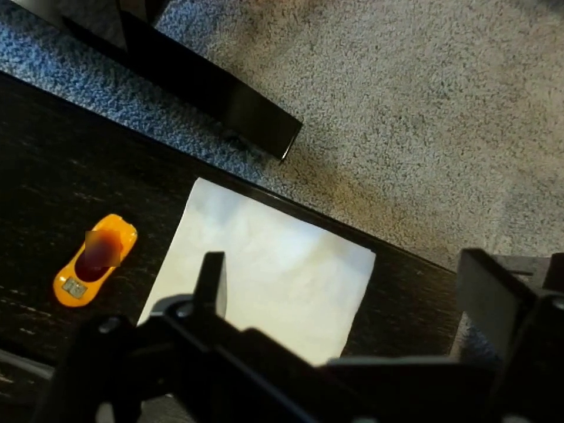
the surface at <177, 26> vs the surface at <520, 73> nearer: The surface at <177, 26>
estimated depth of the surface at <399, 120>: 841 mm
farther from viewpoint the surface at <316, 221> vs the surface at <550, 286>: The surface at <550, 286>
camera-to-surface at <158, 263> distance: 330 mm
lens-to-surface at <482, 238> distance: 871 mm
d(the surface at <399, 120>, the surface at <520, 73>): 301 mm
